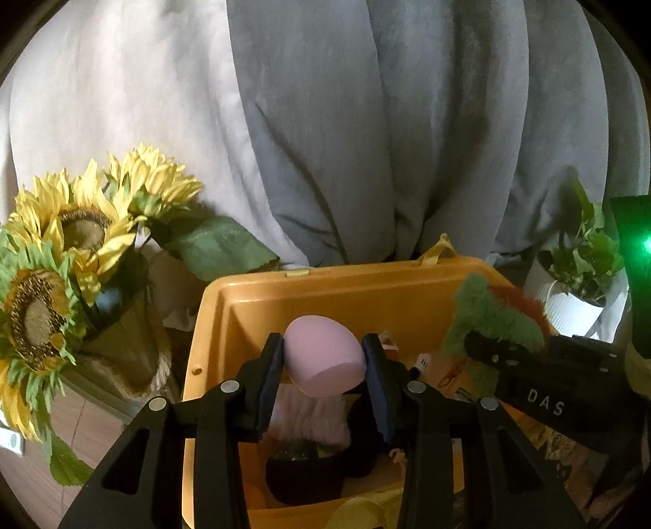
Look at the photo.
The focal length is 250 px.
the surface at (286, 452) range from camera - 6.2 inches
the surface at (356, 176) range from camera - 9.2 inches
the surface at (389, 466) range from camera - 6.9 inches
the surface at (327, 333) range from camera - 4.2 inches
